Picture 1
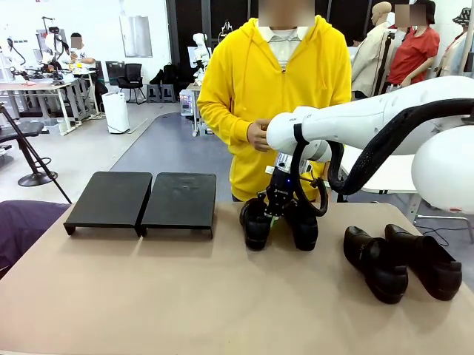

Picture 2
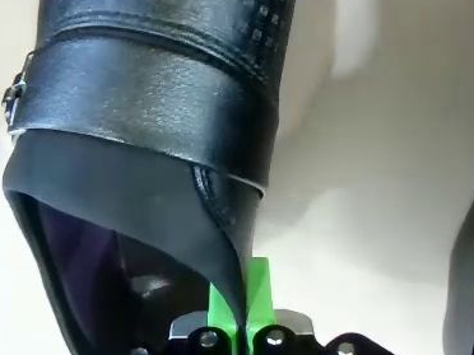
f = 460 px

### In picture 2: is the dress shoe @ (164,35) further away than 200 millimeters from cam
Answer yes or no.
No

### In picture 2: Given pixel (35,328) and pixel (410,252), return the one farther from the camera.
Pixel (35,328)

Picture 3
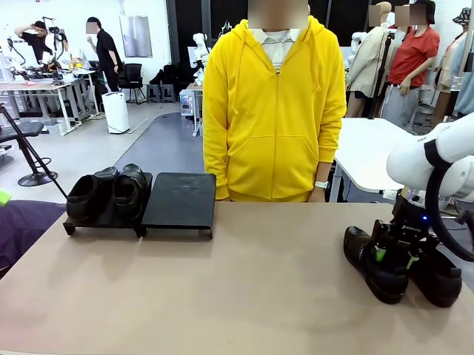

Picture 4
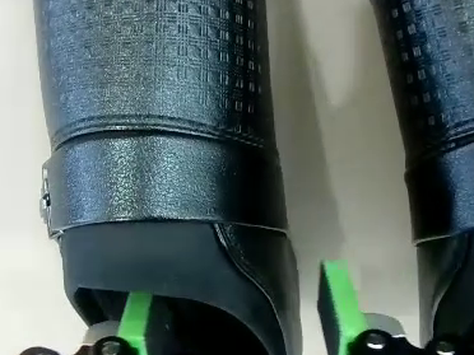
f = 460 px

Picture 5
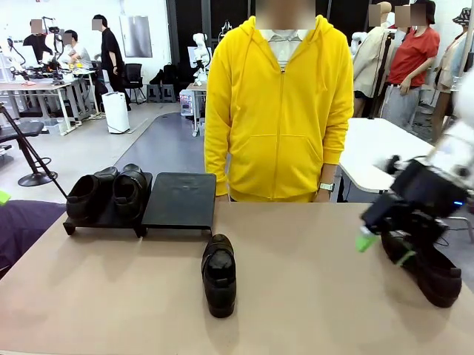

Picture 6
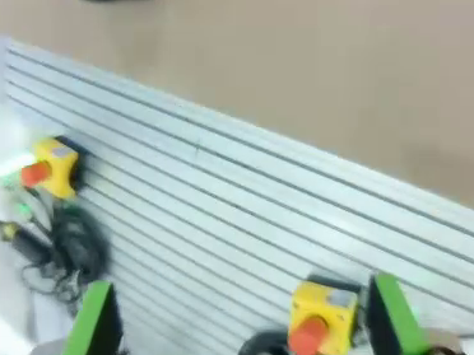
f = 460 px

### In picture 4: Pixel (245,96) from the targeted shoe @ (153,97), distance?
Around 26 millimeters

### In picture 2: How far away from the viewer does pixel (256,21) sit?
Around 102 millimeters

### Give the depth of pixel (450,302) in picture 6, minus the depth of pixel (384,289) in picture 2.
268 millimeters

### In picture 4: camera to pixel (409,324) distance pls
Around 236 millimeters

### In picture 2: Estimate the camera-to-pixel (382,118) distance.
Around 176 millimeters

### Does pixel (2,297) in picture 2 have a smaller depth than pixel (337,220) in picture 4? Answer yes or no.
No

